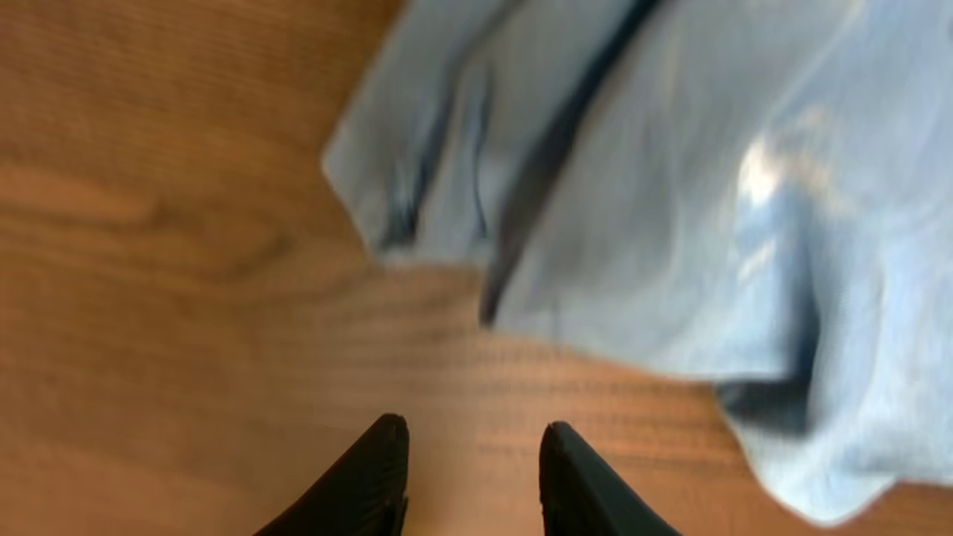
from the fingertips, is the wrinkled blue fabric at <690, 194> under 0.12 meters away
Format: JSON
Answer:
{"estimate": true}
